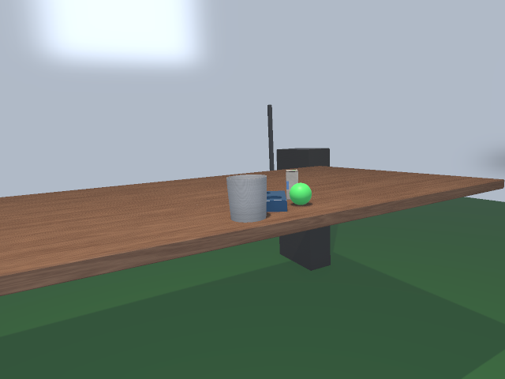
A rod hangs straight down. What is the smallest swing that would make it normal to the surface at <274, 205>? 90 degrees.
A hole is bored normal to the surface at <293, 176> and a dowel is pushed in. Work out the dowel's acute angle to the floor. 0 degrees.
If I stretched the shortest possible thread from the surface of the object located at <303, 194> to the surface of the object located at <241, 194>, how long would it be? 3.9 in.
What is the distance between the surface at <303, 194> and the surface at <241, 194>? 7.3 in.
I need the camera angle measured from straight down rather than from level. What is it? 81 degrees.
